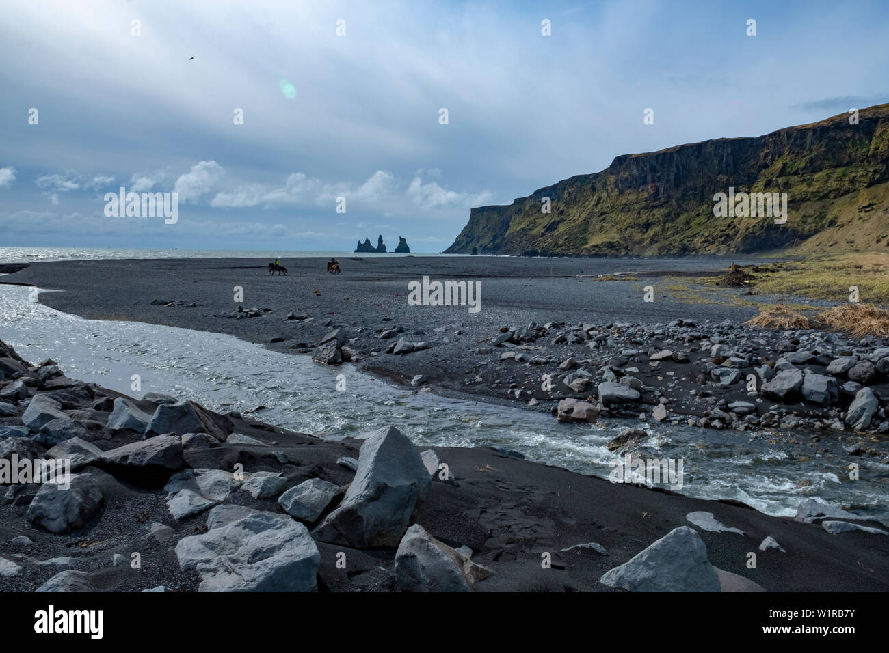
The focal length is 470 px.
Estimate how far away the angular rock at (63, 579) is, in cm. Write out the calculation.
Edges: (36, 589), (91, 588)
Real size ≈ 33.0 cm
Size in the image = sqrt((91 - 36)^2 + (589 - 588)^2) = 55 px
Depth = focal length * real size / size in the image = 470 * 33.0 / 55 = 282.0 cm
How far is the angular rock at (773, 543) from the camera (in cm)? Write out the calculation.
Edges: (758, 548), (784, 549)
Real size ≈ 23.9 cm
Size in the image = sqrt((784 - 758)^2 + (549 - 548)^2) = 26 px
Depth = focal length * real size / size in the image = 470 * 23.9 / 26 = 432.0 cm
